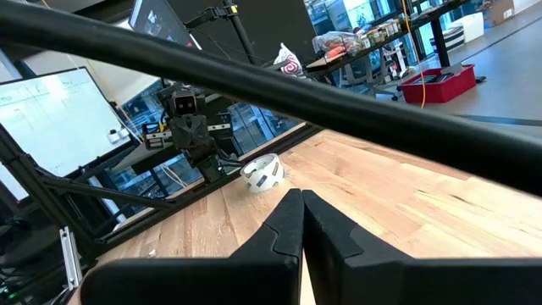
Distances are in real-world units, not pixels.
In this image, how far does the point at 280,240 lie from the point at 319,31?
408.6 cm

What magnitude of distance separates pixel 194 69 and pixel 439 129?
52 millimetres

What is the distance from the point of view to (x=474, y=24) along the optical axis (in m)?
4.139

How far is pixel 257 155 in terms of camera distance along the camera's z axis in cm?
83.1

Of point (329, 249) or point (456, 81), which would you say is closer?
point (329, 249)

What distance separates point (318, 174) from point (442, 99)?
2.579 metres

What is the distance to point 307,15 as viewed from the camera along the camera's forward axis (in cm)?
355.6

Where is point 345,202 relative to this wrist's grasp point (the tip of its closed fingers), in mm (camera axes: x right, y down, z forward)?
(100, 59, 325)

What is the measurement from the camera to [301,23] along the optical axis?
139.70 inches

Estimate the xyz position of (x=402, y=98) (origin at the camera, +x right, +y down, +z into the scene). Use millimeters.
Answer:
(1485, -642, 3199)

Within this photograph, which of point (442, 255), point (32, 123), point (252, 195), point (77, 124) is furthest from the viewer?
point (77, 124)

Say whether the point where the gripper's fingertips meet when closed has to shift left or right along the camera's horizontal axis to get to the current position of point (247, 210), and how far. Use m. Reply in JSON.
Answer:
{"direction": "left", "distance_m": 0.069}

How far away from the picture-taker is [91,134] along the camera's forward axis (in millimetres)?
2870

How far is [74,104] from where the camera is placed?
282.9 centimetres

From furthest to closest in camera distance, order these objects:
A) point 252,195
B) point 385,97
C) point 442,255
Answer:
point 385,97 → point 252,195 → point 442,255

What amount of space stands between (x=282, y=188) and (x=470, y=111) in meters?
2.329

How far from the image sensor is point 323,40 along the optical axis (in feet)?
8.390

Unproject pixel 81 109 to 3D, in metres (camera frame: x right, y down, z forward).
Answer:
(-2.061, -0.462, 2.865)

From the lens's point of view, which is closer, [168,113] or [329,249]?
[329,249]

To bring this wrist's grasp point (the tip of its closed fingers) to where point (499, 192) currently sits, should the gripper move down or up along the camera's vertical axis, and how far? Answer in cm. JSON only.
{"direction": "down", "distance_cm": 2.8}

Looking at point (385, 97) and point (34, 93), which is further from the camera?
point (385, 97)

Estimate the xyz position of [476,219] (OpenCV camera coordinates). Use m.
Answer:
(0.221, 0.073, 0.299)

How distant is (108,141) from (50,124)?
53.1cm

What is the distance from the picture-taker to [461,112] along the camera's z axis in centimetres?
228.7

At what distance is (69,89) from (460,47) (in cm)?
508.7

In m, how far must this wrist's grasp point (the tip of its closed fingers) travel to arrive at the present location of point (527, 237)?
0.278

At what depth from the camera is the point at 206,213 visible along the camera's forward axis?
2.096 feet
